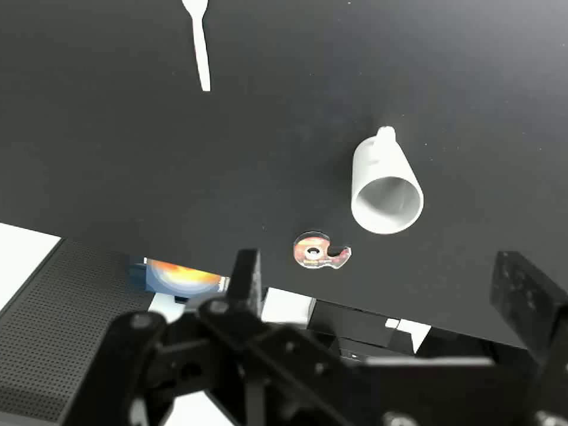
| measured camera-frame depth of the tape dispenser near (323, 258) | 72.0 cm |
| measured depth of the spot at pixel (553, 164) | 60.7 cm |
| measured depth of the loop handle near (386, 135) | 57.0 cm |
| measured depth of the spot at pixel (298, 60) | 56.1 cm |
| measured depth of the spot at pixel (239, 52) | 56.3 cm |
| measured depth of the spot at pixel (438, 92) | 56.6 cm |
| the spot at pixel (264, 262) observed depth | 76.2 cm |
